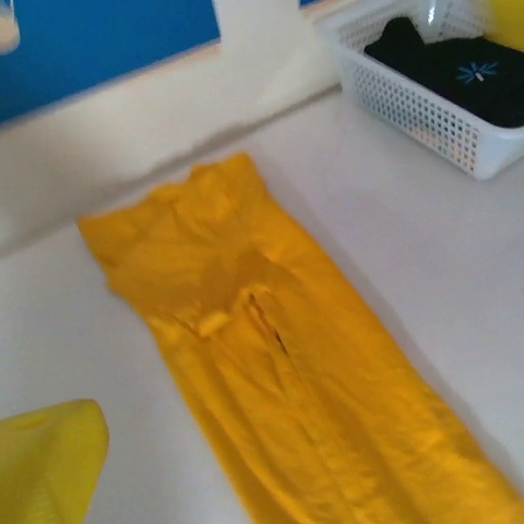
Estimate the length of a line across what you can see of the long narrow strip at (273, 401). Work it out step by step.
Physical size: about 19.3 cm
Edges: (213, 450), (377, 319)
Size in the image = sqrt((377 - 213)^2 + (450 - 319)^2) = 210 px
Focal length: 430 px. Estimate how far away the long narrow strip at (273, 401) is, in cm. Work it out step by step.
Distance = focal length * physical size / size in the image = 430 * 19.3 / 210 = 39.5 cm
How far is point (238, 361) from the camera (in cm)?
41.3
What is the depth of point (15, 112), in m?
0.462
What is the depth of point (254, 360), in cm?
41.3
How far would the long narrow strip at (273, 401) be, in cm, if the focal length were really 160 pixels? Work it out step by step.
Distance = focal length * physical size / size in the image = 160 * 19.3 / 210 = 14.7 cm
